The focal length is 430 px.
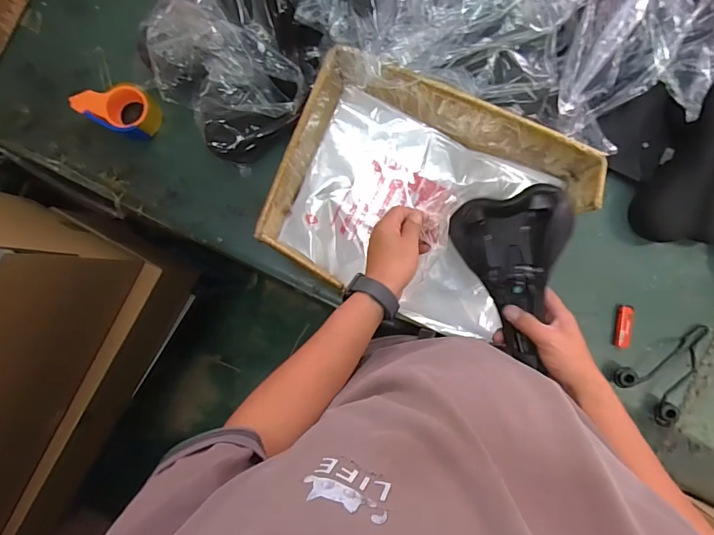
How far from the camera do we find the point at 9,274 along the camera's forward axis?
59.7 centimetres

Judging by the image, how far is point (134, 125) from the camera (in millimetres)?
780

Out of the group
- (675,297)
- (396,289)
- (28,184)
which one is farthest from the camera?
(28,184)

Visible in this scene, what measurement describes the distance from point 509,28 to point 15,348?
34.37 inches

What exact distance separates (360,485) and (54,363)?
2.598ft

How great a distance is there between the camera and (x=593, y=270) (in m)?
0.786

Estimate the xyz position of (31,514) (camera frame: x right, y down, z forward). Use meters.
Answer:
(-0.708, 0.538, 0.934)

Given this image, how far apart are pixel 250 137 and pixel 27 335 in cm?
48.2

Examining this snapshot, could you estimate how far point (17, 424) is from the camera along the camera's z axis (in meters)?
0.771

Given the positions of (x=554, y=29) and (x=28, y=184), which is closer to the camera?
(x=554, y=29)

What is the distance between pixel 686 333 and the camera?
75.4 centimetres

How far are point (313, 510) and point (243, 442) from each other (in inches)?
6.60

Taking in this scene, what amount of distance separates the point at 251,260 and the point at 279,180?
26.5 cm

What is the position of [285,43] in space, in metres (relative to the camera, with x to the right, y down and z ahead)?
(-0.113, -0.352, 0.674)

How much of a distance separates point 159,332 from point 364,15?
86.0 cm

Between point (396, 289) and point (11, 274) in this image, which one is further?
point (11, 274)

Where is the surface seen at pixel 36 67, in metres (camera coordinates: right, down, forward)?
(-0.611, -0.381, 0.817)

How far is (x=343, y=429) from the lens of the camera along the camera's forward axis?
0.961ft

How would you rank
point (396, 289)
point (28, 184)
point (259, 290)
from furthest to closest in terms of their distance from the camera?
point (259, 290)
point (28, 184)
point (396, 289)

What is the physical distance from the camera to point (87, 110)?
2.521 ft

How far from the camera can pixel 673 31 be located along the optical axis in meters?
0.604

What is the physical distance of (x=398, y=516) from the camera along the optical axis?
214mm
